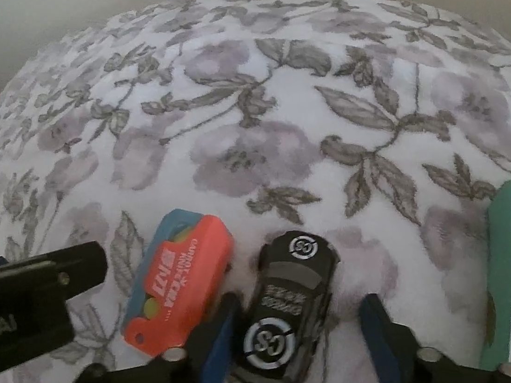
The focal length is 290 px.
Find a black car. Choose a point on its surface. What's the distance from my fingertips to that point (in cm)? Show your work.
Where the fingertips would meet: at (300, 303), depth ≈ 12.9 cm
Black car: at (288, 306), depth ≈ 10.2 cm
Forward = object depth − fingertip depth = 10.2 − 12.9 = -2.7 cm
Right of the fingertips ≈ -0.4 cm
Down from the fingertips ≈ -0.7 cm
Total distance = √(forward² + right² + down²) = √((-2.7)² + (-0.4)² + (-0.7)²) = 2.8 cm
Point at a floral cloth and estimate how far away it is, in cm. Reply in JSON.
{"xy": [293, 120], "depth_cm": 17.0}
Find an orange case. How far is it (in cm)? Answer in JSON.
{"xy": [182, 283], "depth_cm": 11.2}
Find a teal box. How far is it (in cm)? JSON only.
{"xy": [502, 269], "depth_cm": 10.4}
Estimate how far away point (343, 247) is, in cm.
13.5
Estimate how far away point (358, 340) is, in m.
0.12
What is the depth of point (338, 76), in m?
0.19
